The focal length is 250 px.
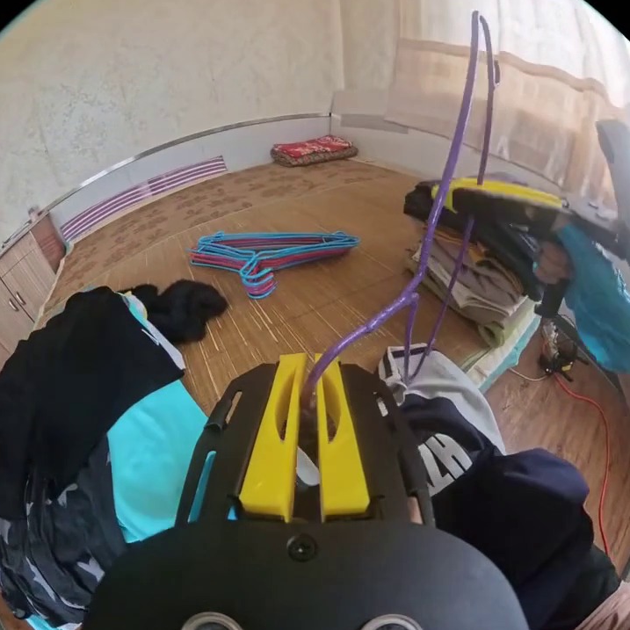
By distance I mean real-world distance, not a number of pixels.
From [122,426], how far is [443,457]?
0.446m

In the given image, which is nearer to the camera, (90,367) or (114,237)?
(90,367)

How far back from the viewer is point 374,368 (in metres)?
0.411

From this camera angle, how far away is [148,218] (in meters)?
1.216

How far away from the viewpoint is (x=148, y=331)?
398 millimetres

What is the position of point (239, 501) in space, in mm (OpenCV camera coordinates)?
(-22, 51, 55)

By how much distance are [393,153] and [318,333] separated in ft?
5.574

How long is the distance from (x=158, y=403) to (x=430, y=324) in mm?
524

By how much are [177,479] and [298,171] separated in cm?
172.5

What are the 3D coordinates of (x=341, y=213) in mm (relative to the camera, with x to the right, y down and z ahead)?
(101, -391, 922)

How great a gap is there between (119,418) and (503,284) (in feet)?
2.240

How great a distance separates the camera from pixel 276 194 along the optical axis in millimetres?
1163

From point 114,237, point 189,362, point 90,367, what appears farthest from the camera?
point 114,237

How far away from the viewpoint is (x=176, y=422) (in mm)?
315

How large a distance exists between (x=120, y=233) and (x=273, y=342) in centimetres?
134.7

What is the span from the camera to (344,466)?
0.064 m

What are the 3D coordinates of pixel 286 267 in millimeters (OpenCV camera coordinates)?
(-76, -127, 654)

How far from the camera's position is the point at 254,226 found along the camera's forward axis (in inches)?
34.83

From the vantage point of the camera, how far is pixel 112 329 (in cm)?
36.7

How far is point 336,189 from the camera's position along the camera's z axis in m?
1.166

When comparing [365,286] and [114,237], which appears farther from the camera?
[114,237]

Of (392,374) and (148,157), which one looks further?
(148,157)

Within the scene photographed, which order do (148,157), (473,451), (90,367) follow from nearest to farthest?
(473,451), (90,367), (148,157)
